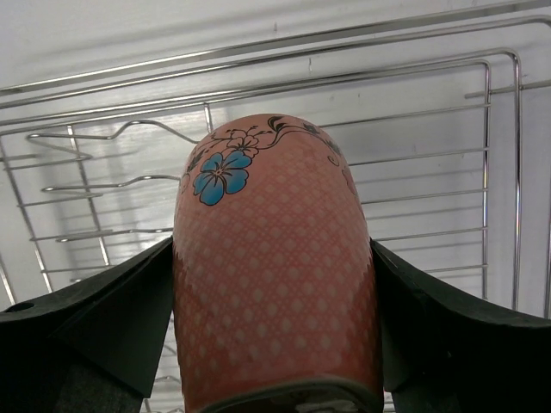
Q: What's the depth of the point at (x=322, y=331) in this frame? Answer in cm.
A: 8.5
Q: Going by depth from the camera, is the point at (x=269, y=102) the nearer one relative to the point at (x=105, y=379)? Return a boolean.
A: false
Q: Say which is more distant from the camera: the point at (x=88, y=364) or the point at (x=120, y=238).
A: point at (x=120, y=238)
Q: farther from camera: the point at (x=19, y=373) or the point at (x=86, y=177)?
A: point at (x=86, y=177)
Q: Next, the distance between the point at (x=322, y=331) and the point at (x=88, y=364). Answer in cm.
A: 5.7
Q: How far is the point at (x=120, y=238) located from the point at (x=19, y=373)? Answer in cm.
A: 26.2
